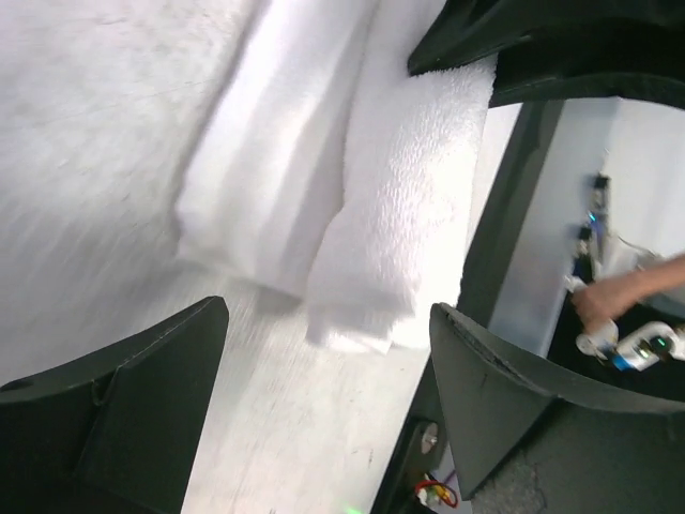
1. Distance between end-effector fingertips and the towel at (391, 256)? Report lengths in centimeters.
3.5 cm
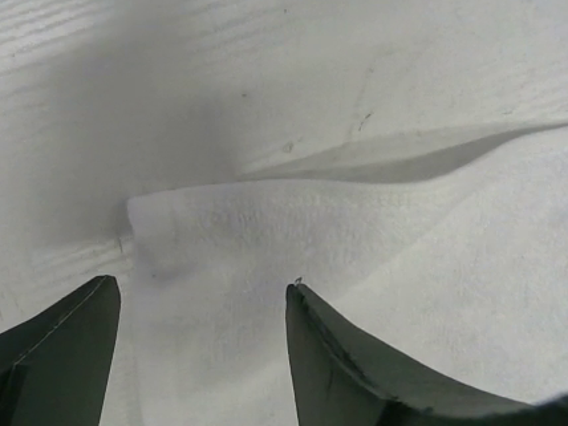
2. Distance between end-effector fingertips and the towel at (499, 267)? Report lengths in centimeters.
11.9 cm
